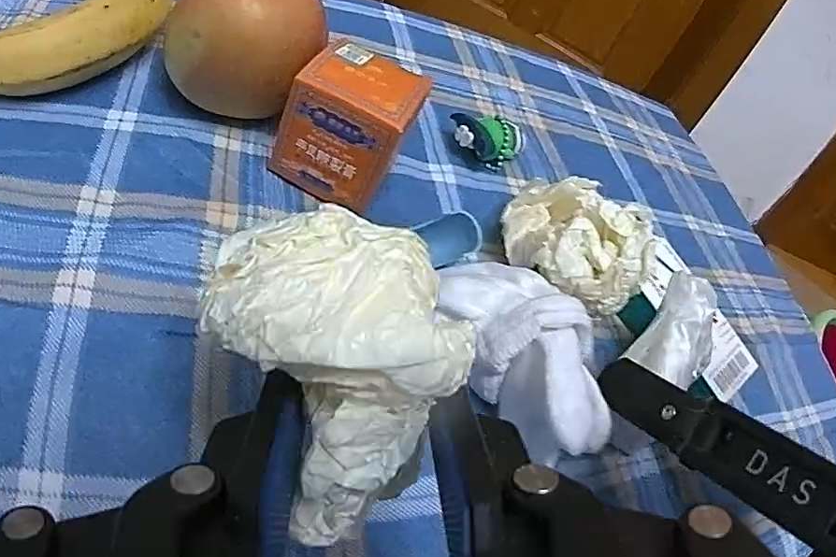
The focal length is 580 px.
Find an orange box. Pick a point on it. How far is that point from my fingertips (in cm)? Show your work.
Where the fingertips would meet: at (372, 374), depth ≈ 13.1 cm
Orange box: at (351, 105), depth ≈ 20.2 cm
Forward = object depth - fingertip depth = 20.2 - 13.1 = 7.1 cm
Right of the fingertips ≈ -0.8 cm
Down from the fingertips ≈ -7.7 cm
Straight-line distance = sqrt(forward^2 + right^2 + down^2) = sqrt(7.1^2 + (-0.8)^2 + (-7.7)^2) = 10.5 cm
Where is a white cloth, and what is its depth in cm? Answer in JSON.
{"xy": [532, 354], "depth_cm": 16.7}
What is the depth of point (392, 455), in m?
0.105
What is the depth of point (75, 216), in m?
0.181
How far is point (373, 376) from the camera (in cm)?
9.7
